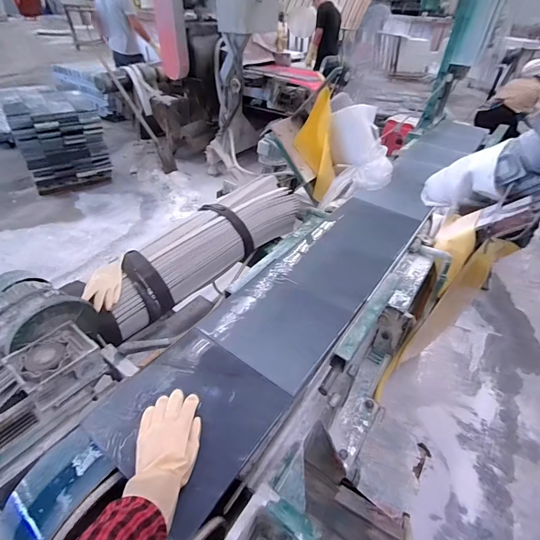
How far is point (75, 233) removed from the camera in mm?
2109

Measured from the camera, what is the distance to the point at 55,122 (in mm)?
2037

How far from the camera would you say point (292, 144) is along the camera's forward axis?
1.46 metres

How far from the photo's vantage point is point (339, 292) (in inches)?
40.53

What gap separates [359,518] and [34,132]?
8.367 ft

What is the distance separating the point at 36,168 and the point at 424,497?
2.75m

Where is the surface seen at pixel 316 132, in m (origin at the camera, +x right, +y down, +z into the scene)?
(0.209, -0.613, 1.451)

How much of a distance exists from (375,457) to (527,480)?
0.81m

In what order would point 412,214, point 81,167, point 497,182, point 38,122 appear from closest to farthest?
point 497,182 < point 412,214 < point 38,122 < point 81,167

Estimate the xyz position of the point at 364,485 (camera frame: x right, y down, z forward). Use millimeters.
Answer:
(261, 597, 906)

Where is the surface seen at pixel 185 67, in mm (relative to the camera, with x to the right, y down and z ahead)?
(-617, -1485, 2384)

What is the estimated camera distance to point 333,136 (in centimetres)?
139.5

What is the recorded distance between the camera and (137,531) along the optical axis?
0.37m

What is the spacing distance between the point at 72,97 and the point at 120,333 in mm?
2137

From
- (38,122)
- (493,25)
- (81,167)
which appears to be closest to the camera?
(493,25)

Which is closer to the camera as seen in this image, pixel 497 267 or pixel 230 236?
pixel 230 236

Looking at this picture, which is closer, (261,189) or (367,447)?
(367,447)

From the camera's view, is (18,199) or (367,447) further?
(18,199)

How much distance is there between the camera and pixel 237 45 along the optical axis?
2297mm

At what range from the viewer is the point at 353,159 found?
1431 millimetres

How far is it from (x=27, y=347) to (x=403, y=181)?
1.46 m

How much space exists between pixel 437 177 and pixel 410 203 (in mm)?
159

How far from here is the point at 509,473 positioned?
1300 millimetres
